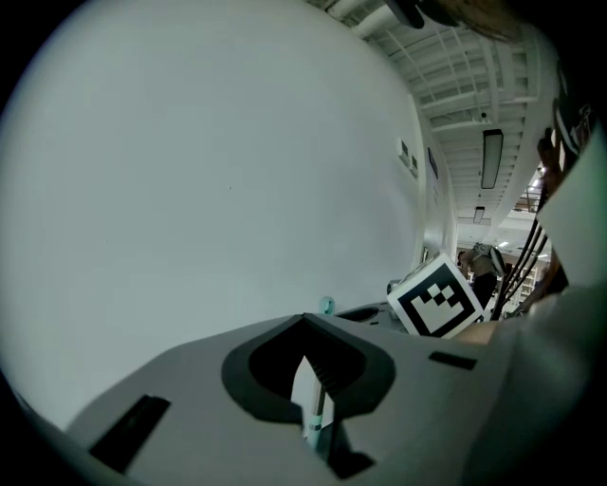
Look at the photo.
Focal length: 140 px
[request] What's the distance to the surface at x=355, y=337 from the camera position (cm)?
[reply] It's 6.6cm away.
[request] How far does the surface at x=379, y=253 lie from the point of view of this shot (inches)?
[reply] Around 15.1in.
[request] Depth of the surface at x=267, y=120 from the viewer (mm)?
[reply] Estimated at 178mm.
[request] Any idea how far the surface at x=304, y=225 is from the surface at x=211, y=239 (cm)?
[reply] The distance is about 14.0cm.
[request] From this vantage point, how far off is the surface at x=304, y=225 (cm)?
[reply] Approximately 23.5cm.
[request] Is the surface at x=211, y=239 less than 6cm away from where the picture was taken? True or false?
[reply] False.
